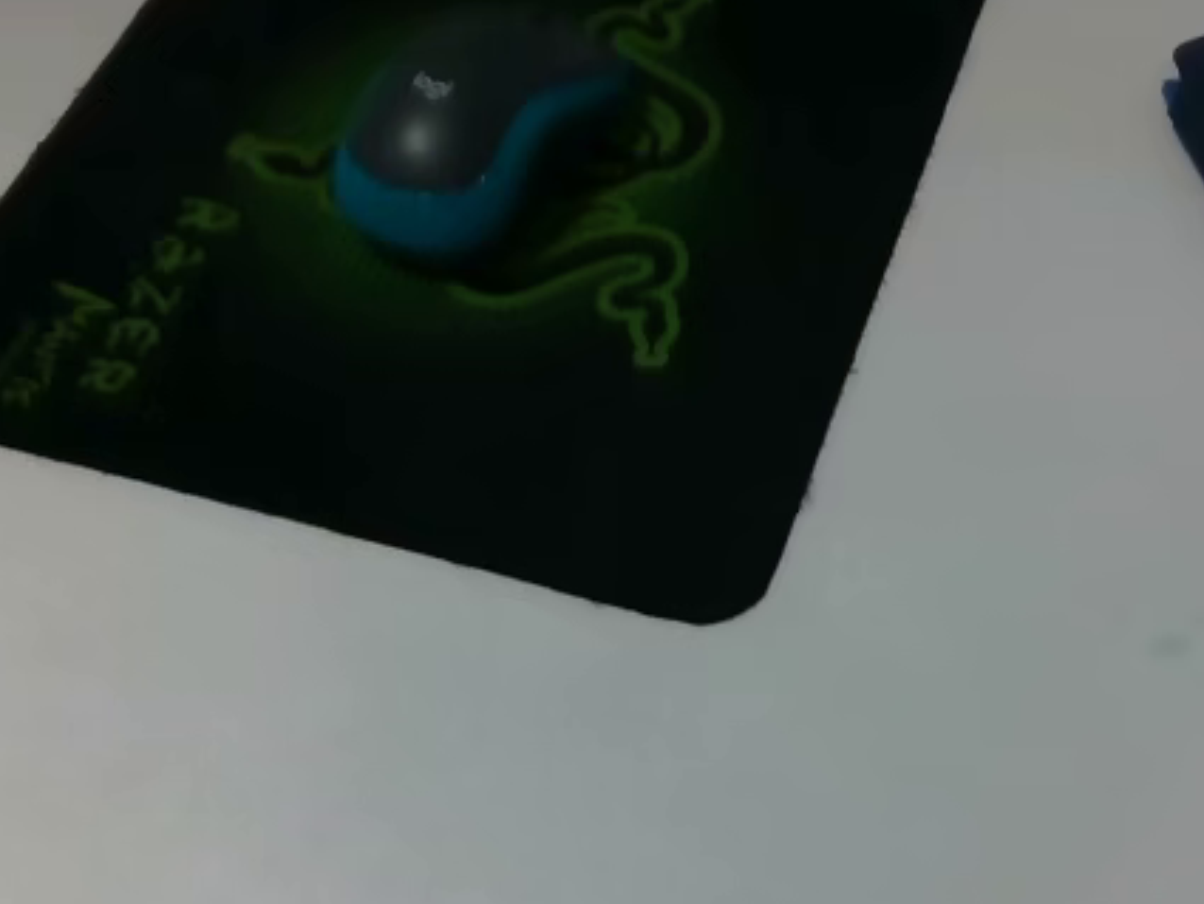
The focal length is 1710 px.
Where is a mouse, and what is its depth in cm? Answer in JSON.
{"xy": [454, 131], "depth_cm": 44.9}
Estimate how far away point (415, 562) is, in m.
0.421
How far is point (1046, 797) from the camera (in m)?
0.382
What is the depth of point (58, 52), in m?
0.525
